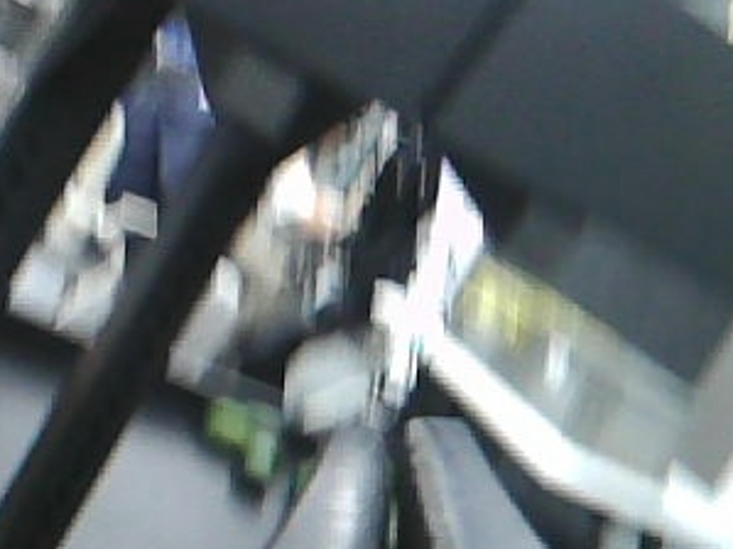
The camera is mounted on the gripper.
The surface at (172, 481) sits 60.4 in from the camera.
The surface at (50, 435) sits 33.5 in from the camera.
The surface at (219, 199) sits 33.1 in from the camera.
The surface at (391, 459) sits 4.6 in from the camera.
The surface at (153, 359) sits 33.1 in from the camera.
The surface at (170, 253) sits 33.2 in from the camera.
